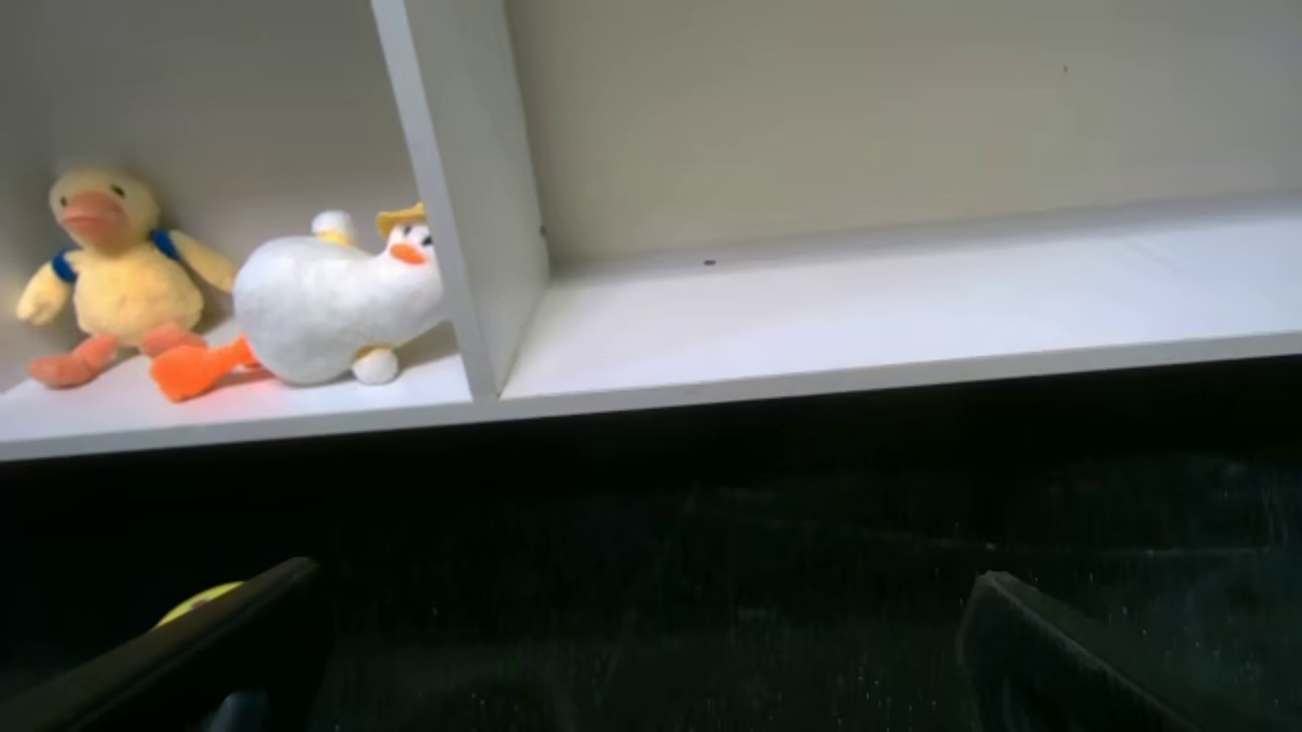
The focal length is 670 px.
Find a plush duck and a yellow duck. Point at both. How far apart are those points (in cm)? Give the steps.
Plush duck: pixel (336, 303), depth ≈ 31.9 cm
Yellow duck: pixel (129, 285), depth ≈ 39.8 cm
Difference in the image plane ≈ 16.4 cm
Depth difference = 39.8 − 31.9 = 7.9 cm
Total distance = √(difference in the image plane² + depth difference²) = √(16.4² + 7.9²) = 18.2 cm
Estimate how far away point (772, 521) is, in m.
0.350
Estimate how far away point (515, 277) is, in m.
0.364
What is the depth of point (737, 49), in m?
0.406
